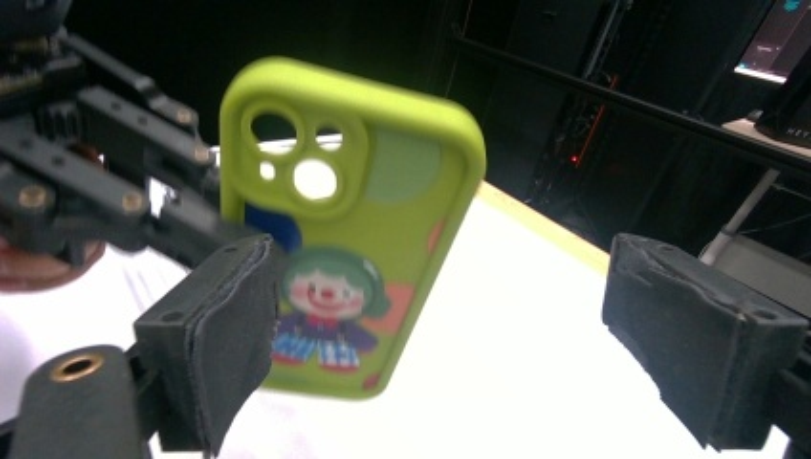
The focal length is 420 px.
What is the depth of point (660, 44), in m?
1.483
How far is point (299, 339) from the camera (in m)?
0.171
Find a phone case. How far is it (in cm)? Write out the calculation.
Pixel: (356, 190)
Opposite edges: (222, 207), (441, 265)
Size in pixels = √((441 - 222)² + (265 - 207)²) = 227 px
Real size ≈ 7.6 cm
Distance from the camera = focal length × real size / size in pixels = 420 × 7.6 / 227 = 14.1 cm
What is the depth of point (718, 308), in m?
0.064
